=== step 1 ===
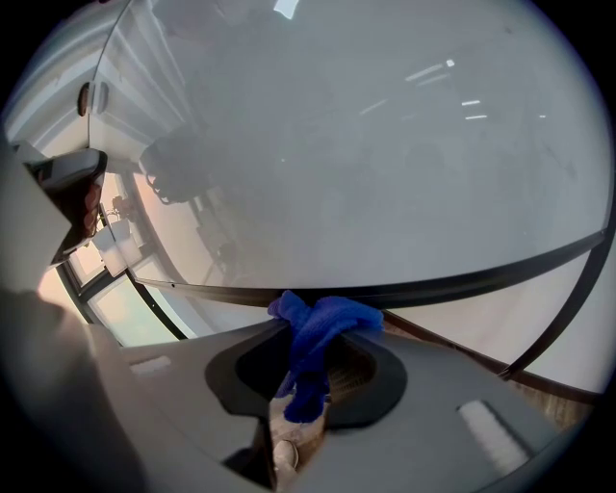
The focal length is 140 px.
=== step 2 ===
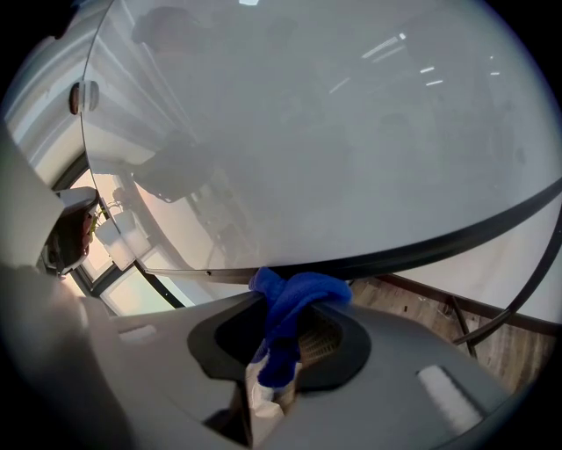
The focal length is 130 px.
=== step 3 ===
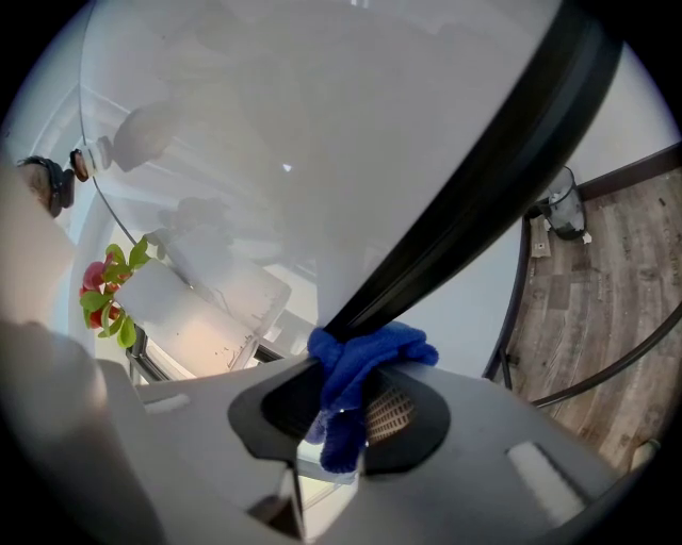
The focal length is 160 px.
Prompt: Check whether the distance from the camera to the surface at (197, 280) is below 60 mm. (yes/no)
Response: no

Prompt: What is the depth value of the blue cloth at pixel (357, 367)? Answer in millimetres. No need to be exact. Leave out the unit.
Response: 85

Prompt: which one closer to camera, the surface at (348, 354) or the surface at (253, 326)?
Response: surface at (348, 354)

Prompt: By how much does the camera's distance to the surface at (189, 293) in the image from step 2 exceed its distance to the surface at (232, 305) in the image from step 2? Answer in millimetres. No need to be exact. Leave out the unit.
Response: 542

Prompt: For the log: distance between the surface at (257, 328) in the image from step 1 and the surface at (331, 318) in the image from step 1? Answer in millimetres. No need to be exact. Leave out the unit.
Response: 46

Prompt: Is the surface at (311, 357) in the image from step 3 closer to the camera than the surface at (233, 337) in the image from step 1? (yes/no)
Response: no

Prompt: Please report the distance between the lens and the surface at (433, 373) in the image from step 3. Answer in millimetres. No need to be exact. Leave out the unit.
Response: 69

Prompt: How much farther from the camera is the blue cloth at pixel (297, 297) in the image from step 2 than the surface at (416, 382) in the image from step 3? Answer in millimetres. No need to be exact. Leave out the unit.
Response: 22

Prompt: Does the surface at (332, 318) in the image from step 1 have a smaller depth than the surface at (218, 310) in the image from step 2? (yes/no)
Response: no

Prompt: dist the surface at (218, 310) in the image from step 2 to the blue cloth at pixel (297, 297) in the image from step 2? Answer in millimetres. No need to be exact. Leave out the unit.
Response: 52

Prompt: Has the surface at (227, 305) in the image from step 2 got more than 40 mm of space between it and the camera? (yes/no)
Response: yes

